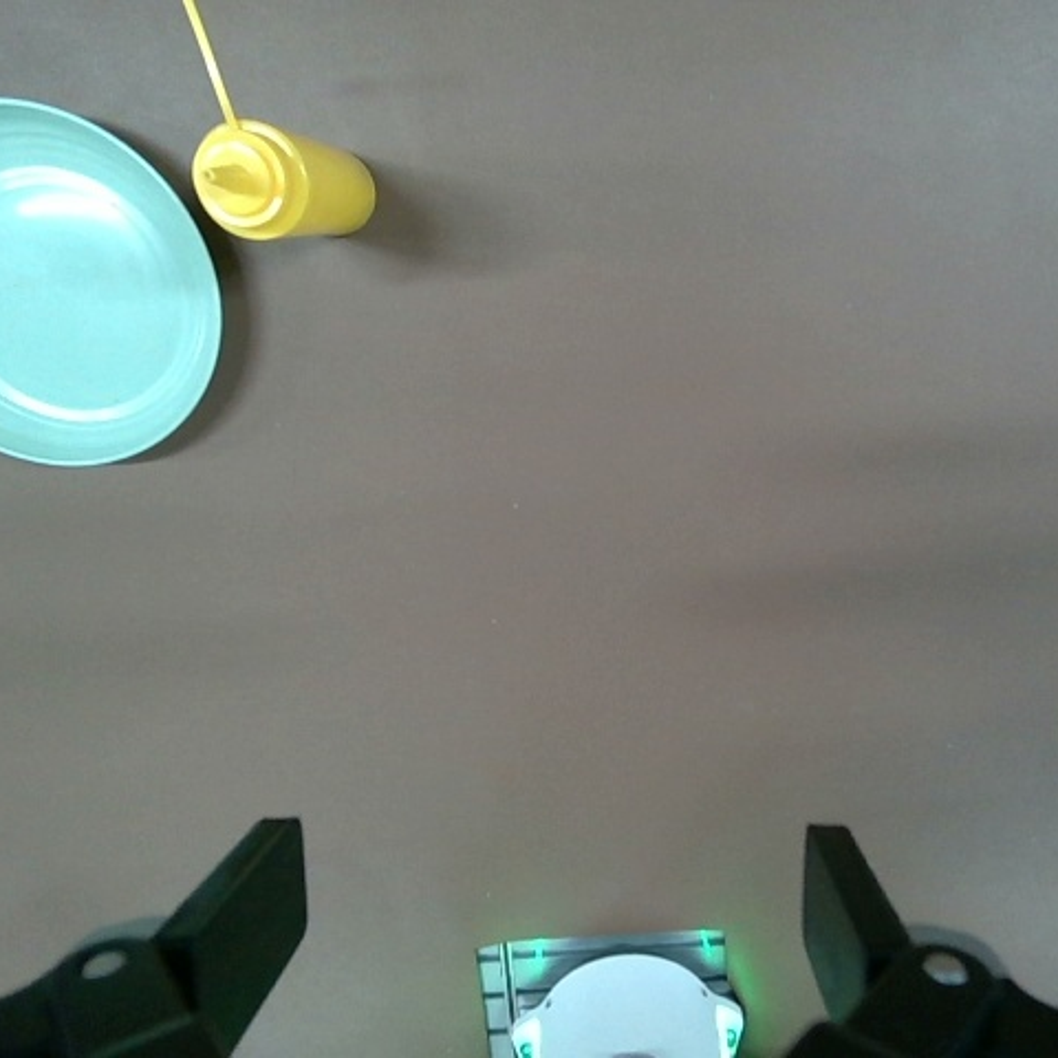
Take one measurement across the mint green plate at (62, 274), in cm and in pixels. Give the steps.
Actual span ≈ 19.6 cm
Edges: (63, 111), (63, 463)
Span in pixels = 463 − 111 = 352 px
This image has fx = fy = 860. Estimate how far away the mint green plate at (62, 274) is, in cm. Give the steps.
Depth = focal length × actual span / span in pixels = 860 × 19.6 / 352 = 47.9 cm
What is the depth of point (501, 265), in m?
0.51
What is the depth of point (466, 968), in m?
0.68
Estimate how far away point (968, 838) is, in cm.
66.2
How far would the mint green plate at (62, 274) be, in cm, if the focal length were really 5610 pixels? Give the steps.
Depth = focal length × actual span / span in pixels = 5610 × 19.6 / 352 = 312.4 cm
